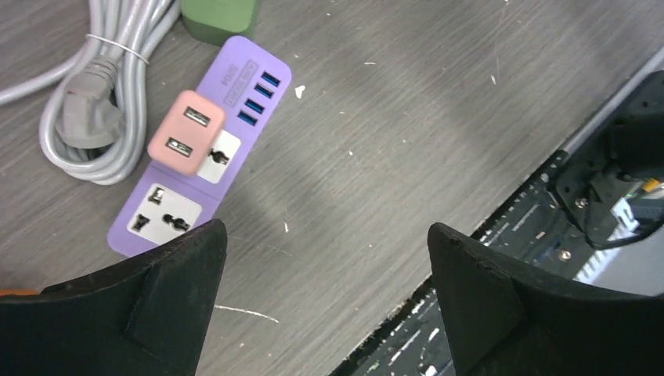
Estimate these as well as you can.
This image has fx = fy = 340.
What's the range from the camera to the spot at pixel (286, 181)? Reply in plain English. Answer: That's 26.1 centimeters.
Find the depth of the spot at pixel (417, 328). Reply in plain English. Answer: It's 29.3 centimeters away.
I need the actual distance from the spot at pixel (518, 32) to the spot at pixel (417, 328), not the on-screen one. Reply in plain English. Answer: 29.2 centimeters
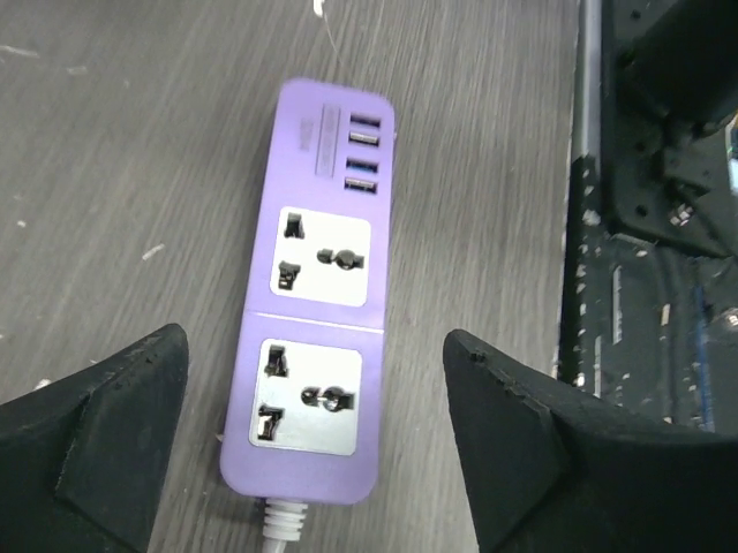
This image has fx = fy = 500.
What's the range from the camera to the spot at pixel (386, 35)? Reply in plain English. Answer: That's 26.7 centimeters.
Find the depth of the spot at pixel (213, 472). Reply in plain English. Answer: It's 16.8 centimeters away.
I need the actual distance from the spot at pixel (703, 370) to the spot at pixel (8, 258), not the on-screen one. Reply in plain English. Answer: 29.7 centimeters
